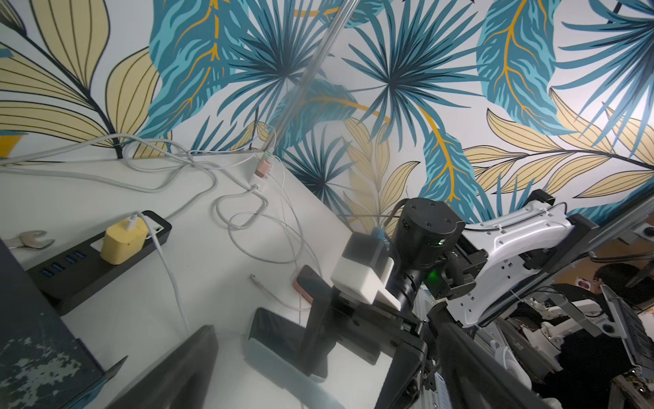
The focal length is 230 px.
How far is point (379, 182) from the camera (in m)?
0.86
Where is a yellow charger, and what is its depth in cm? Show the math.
Pixel: (126, 235)
Endpoints: (113, 225), (133, 255)
Apparent size = sqrt((133 - 113)^2 + (255 - 225)^2) = 36 px
Actual size: about 4.4 cm
Depth = focal length * actual size / apparent size = 230 * 4.4 / 36 = 28.1 cm
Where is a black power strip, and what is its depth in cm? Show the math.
Pixel: (69, 277)
Endpoints: (80, 243), (108, 283)
Apparent size = sqrt((108 - 80)^2 + (283 - 243)^2) = 49 px
Actual size: about 5.6 cm
Depth = focal length * actual size / apparent size = 230 * 5.6 / 49 = 26.3 cm
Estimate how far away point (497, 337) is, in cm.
100.6
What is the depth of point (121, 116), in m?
0.42
